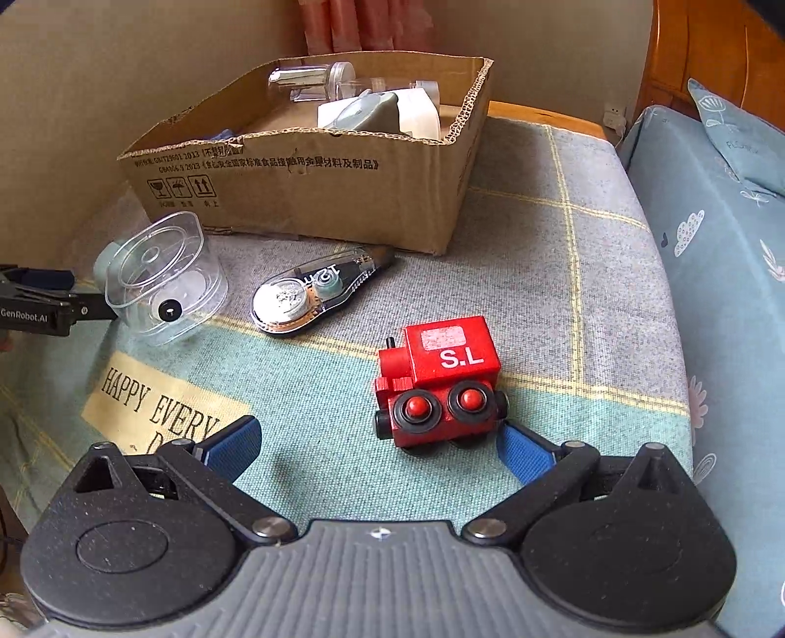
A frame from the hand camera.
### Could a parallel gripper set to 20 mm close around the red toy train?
No.

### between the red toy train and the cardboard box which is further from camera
The cardboard box, I'd say.

